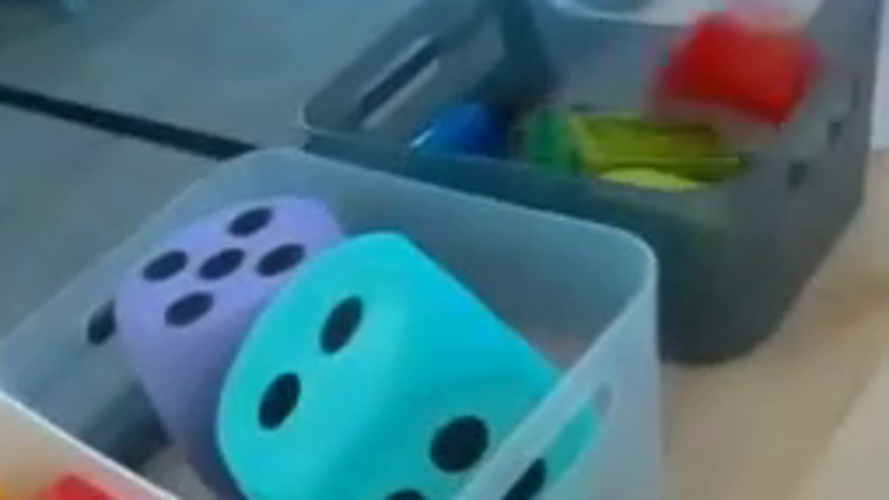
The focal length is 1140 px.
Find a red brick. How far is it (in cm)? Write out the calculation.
Pixel: (740, 64)
Edges: (728, 114), (750, 19)
Span in the image = √((750 − 728)² + (114 − 19)²) = 98 px
Physical span ≈ 3.5 cm
Depth = focal length × physical span / span in the image = 1140 × 3.5 / 98 = 40.7 cm
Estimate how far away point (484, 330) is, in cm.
30.8
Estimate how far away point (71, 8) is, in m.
3.330
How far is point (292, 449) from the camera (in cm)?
29.8
